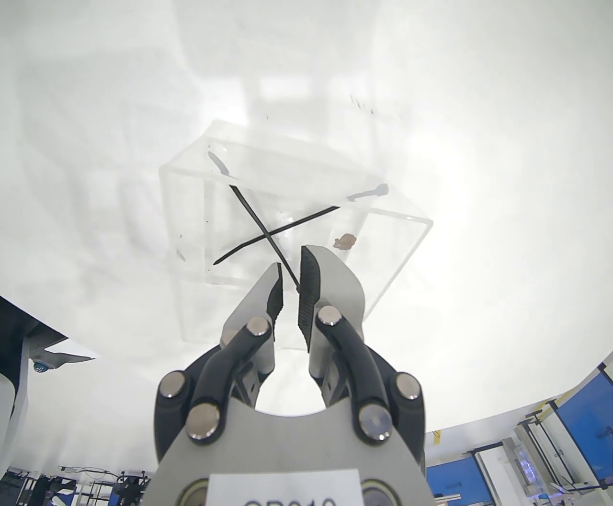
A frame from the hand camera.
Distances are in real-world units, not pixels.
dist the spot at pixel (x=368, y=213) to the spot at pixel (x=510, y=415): 4254 millimetres
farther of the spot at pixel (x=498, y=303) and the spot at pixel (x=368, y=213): the spot at pixel (x=498, y=303)
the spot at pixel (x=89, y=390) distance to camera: 1287 millimetres
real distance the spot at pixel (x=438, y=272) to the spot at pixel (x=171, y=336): 224 millimetres
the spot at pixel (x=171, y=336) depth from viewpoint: 200 millimetres
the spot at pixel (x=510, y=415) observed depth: 2650 millimetres
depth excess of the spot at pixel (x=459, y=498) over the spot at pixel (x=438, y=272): 2442 millimetres
